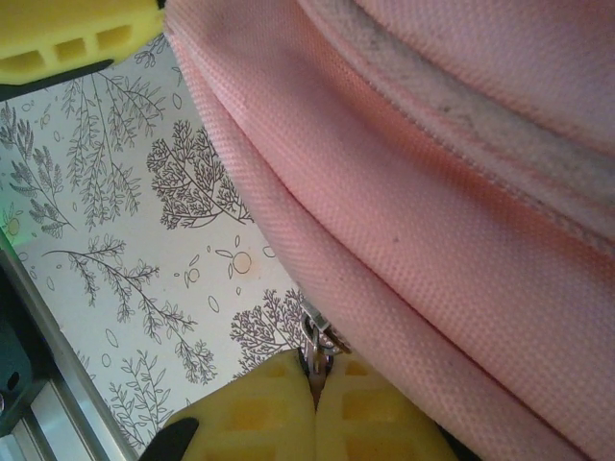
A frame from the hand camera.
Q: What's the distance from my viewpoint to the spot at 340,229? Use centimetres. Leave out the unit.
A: 7.2
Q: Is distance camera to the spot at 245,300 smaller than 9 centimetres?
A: Nope.
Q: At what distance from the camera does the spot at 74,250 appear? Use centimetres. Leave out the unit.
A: 20.1
